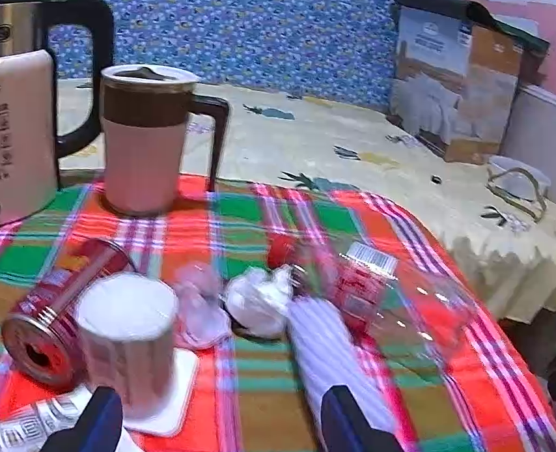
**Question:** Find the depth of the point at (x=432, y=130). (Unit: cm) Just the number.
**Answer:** 133

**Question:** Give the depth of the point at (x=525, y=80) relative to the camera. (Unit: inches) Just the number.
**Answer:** 50

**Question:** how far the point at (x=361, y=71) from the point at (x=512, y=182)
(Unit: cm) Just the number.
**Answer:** 72

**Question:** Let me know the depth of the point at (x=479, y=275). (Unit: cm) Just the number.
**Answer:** 71

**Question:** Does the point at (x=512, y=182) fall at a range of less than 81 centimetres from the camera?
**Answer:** no

